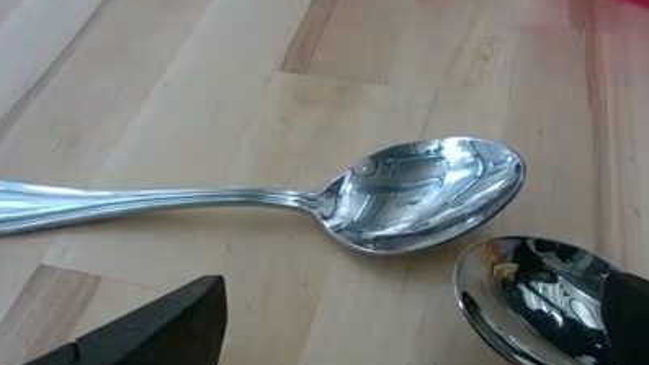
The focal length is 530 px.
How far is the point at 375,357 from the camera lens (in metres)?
0.140

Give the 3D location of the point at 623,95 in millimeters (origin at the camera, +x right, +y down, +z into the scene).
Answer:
(110, -32, 186)

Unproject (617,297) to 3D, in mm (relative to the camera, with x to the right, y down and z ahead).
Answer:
(57, 22, 98)

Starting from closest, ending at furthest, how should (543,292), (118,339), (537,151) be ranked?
(118,339)
(543,292)
(537,151)

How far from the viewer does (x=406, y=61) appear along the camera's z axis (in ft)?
0.685

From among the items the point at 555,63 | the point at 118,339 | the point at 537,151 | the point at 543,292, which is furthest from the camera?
the point at 555,63

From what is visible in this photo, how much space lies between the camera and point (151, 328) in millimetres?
82

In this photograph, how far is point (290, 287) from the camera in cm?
15.6

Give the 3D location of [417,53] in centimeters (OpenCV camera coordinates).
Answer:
(3.7, -5.1, 21.1)

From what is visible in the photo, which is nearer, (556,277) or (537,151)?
(556,277)

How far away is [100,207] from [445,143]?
0.365ft

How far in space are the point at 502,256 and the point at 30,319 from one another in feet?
0.444

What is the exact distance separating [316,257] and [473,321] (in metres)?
0.053

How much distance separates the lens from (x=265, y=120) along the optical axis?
0.197m

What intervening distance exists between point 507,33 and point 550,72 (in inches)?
1.07

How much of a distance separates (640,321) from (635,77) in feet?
0.445

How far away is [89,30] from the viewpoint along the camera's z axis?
0.241 m

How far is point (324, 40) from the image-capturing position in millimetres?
221

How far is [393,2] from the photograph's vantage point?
0.232m

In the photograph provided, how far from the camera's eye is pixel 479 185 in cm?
14.5

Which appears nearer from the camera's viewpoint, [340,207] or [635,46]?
[340,207]

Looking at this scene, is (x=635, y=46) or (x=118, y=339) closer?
(x=118, y=339)

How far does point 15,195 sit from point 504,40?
18.8 centimetres
